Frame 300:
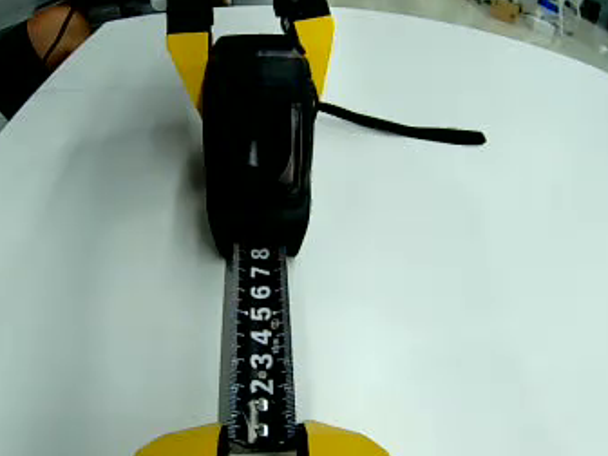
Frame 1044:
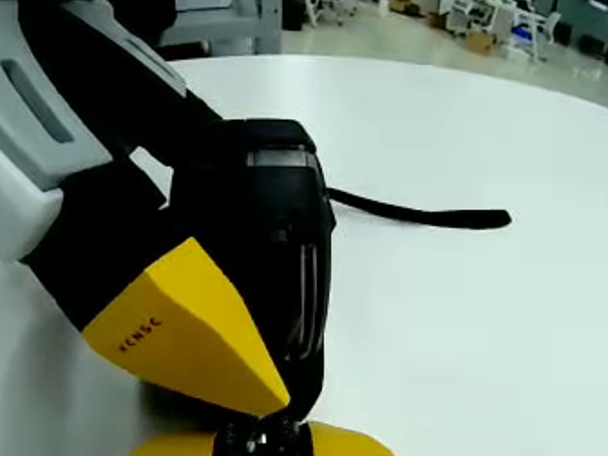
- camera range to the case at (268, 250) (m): 0.095
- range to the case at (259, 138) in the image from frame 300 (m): 0.145
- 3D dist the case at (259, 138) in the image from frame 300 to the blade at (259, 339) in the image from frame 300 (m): 0.076
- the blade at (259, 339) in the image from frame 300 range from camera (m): 0.136
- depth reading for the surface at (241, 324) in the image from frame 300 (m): 0.140
